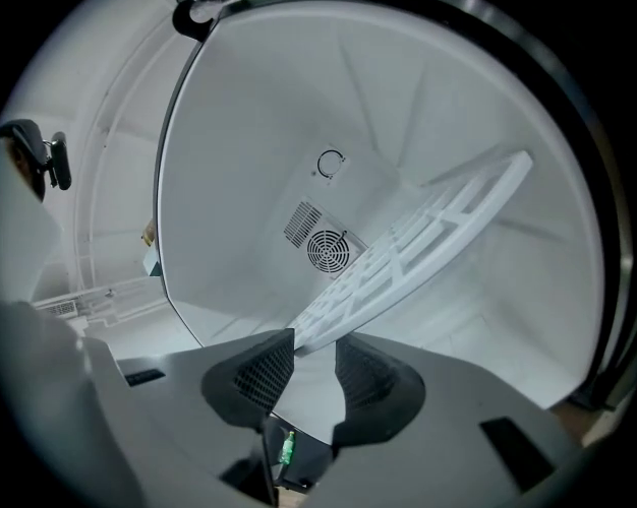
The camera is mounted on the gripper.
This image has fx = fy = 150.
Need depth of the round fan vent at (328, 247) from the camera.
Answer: It's 10.4 in away.
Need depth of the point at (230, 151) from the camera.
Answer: It's 5.2 in away.
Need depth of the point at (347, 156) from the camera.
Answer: It's 8.2 in away.
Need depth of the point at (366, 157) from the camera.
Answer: It's 7.7 in away.
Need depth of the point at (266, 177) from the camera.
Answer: It's 8.1 in away.
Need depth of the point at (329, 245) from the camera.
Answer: It's 10.3 in away.
